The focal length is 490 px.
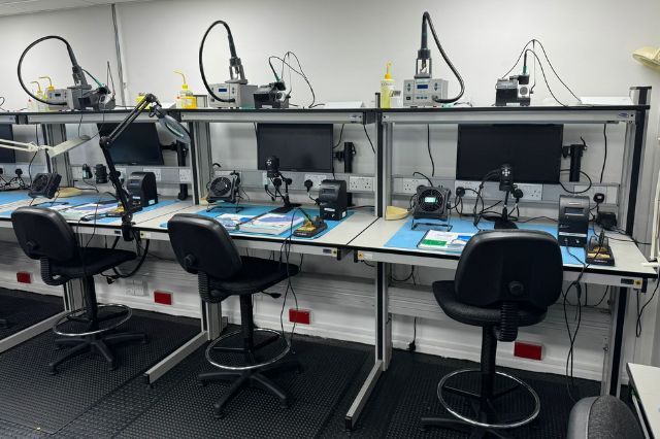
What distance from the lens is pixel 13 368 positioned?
2.83 meters

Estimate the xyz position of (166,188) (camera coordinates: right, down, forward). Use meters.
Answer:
(-1.17, -0.23, 3.50)

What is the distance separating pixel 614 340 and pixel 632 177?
0.76m

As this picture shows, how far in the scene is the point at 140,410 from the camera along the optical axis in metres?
2.42

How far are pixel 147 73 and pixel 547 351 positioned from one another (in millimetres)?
3129

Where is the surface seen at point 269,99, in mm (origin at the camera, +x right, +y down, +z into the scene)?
(-335, -667, 2709)

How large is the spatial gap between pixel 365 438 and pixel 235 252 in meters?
1.02

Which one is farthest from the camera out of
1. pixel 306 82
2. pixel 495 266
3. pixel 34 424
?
pixel 306 82

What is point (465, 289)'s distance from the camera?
5.93ft

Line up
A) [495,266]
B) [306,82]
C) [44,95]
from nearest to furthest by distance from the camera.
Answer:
[495,266]
[306,82]
[44,95]

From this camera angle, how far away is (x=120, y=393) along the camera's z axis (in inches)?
101

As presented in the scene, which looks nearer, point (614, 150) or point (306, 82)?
point (614, 150)

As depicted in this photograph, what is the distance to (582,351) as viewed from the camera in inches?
103

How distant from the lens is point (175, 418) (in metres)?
2.35

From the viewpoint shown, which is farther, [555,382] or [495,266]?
[555,382]

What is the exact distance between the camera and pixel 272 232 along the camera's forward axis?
2.39 meters

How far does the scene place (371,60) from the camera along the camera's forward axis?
9.33ft

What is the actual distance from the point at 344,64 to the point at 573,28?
122 centimetres

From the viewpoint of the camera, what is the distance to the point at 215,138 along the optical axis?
3334 millimetres

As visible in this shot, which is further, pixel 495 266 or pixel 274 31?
pixel 274 31

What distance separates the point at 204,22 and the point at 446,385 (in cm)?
268

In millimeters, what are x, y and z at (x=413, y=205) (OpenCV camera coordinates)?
(473, -79, 2779)

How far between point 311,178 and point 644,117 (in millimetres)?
1744
